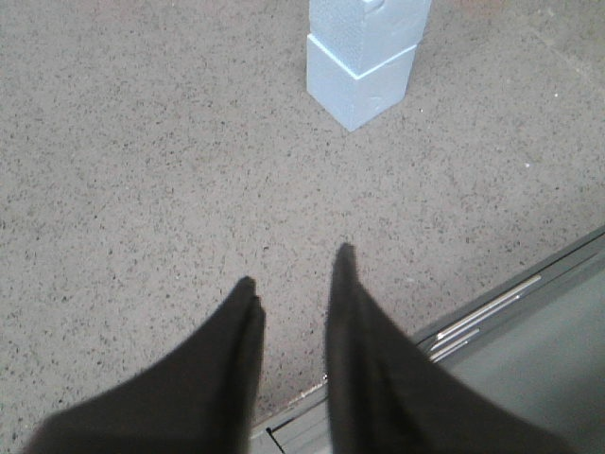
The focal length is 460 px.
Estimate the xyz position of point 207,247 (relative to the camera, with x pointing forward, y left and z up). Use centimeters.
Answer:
(33.1, 6.8, -2.9)

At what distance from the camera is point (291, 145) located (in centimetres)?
37.5

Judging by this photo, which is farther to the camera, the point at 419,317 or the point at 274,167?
the point at 274,167

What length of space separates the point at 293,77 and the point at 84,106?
18.1 cm

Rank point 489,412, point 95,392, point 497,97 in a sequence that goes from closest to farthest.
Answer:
point 489,412 → point 95,392 → point 497,97

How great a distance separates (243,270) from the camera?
1.055 ft

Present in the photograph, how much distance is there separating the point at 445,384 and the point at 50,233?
1.095ft

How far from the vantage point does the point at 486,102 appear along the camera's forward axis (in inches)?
15.63

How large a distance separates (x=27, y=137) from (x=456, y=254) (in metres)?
0.35

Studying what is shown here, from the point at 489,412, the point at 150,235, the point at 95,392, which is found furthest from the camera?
the point at 150,235

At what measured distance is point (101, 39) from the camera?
440 millimetres

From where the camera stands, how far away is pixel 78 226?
0.34 metres

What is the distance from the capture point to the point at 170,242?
333mm

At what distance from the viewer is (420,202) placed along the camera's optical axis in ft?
1.14

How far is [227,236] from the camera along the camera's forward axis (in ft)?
1.10

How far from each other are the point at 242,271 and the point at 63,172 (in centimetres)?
16.6

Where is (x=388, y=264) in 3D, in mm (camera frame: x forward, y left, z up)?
(323, -59, -41)

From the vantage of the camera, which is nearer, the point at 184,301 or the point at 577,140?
the point at 184,301

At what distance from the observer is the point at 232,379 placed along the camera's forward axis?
7.9 centimetres

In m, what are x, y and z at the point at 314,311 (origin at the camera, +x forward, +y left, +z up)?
(0.307, -0.007, -0.070)

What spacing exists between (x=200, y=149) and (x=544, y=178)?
269mm

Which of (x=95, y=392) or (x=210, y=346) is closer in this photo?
(x=210, y=346)

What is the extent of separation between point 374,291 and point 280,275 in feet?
0.21
